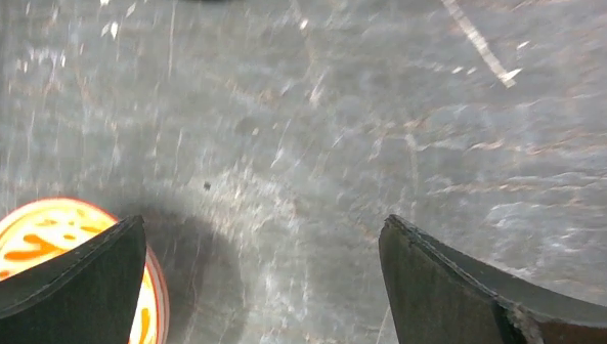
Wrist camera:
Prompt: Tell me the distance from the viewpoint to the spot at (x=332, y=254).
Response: 243 millimetres

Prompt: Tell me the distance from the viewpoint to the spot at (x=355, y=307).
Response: 237 millimetres

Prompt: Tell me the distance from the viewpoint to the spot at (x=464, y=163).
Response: 236 millimetres

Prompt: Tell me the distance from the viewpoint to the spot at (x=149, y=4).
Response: 280 millimetres

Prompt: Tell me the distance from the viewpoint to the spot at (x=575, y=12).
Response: 235 millimetres

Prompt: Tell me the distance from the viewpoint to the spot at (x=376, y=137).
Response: 245 millimetres

